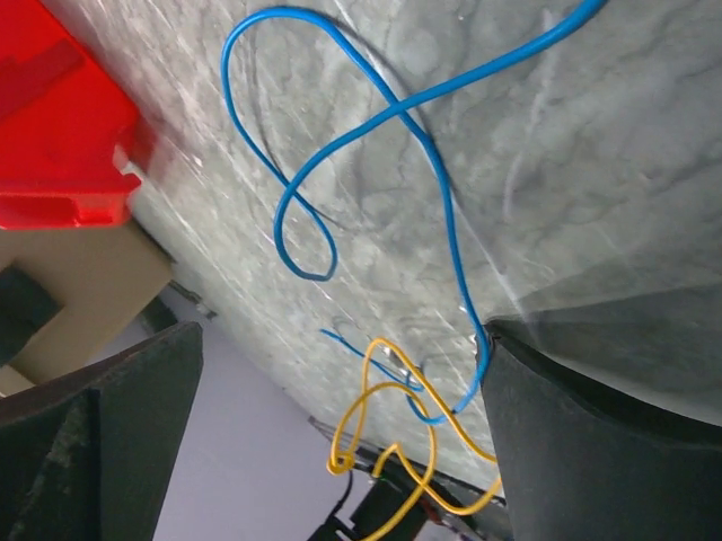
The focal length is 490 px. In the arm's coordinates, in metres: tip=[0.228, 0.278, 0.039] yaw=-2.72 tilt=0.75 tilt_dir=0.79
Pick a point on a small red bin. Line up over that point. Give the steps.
Small red bin: at (1, 112)
Where the gripper would land: (397, 265)
Offset right in the picture ≈ -0.155 m
Offset up in the picture ≈ 0.003 m
Picture right, in the arm's axes = (cos(yaw), sin(yaw)) = (cos(-2.72), sin(-2.72)) = (-0.912, -0.409)
Picture up, in the arm's axes = (-sin(yaw), cos(yaw)) = (0.409, -0.912)
Move = offset right * picture right + offset up * picture up = -0.155 * (-0.912, -0.409) + 0.003 * (0.409, -0.912) = (0.143, 0.061) m
Target = tip + move = (0.228, 0.278) + (0.143, 0.061) = (0.371, 0.339) m
Length of the move = sqrt(0.143^2 + 0.061^2) = 0.155 m
Lined up already (within 0.02 m)? 0.155 >= 0.02, so no
